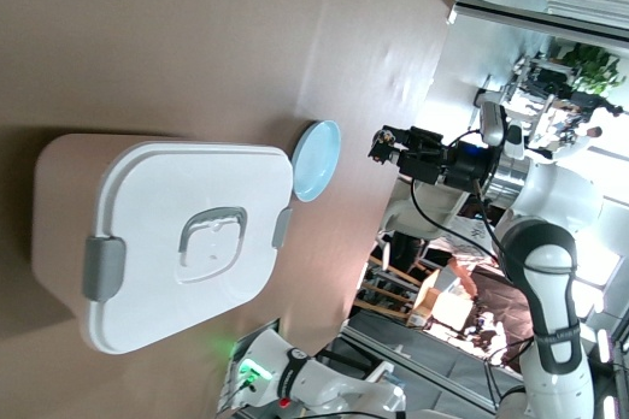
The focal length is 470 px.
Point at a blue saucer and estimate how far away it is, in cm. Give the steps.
Location: (315, 160)
Edges: (301, 200), (327, 121)
Span in pixels = √((327 − 301)² + (200 − 121)²) = 83 px
Actual span ≈ 17.6 cm
Depth = focal length × actual span / span in pixels = 470 × 17.6 / 83 = 99.7 cm
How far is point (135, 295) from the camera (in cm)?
49.1
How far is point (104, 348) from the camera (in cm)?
49.5
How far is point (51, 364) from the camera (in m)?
0.635
